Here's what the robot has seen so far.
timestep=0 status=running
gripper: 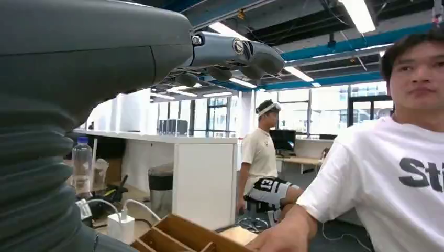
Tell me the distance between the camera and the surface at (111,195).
Approx. 2.1 feet

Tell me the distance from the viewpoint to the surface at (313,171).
Approx. 7.4 feet

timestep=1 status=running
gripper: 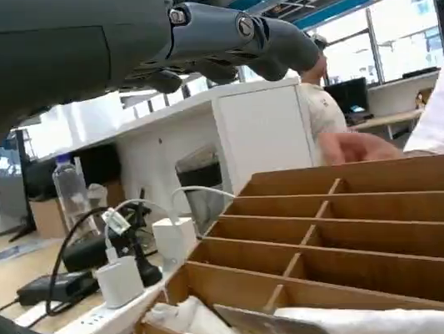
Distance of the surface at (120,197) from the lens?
Approx. 3.5 feet

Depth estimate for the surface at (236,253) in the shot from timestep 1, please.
Approx. 0.9 feet

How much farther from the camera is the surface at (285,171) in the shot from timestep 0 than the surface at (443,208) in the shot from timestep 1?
7.5 feet

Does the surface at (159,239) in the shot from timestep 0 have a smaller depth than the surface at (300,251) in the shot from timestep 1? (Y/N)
N

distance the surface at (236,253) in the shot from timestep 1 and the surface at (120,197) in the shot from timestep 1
Approx. 2.9 feet

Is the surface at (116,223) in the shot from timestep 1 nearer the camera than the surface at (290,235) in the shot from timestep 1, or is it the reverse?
The surface at (290,235) in the shot from timestep 1

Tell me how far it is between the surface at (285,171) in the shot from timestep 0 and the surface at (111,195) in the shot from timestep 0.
Approx. 6.9 feet

